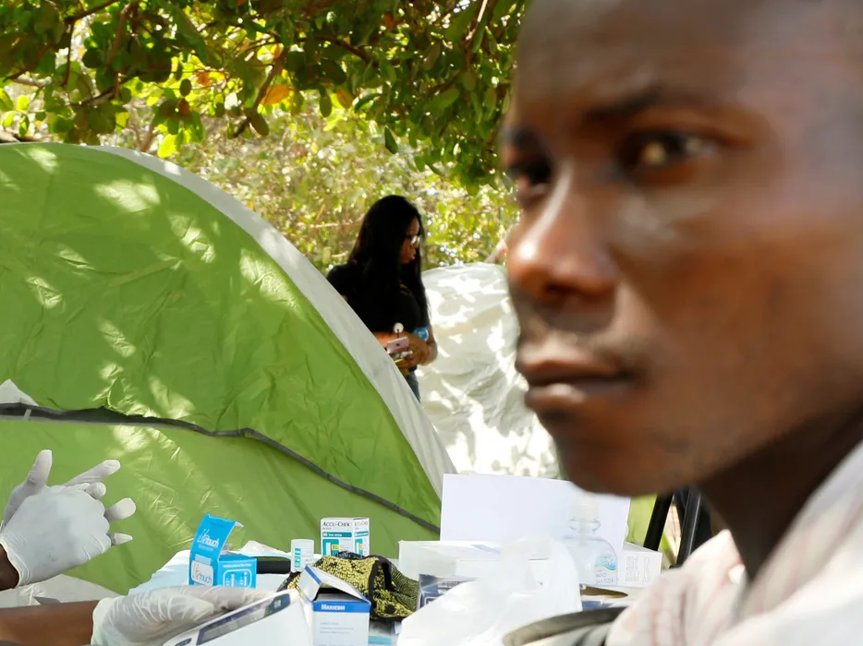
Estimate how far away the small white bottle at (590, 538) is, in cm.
248.4
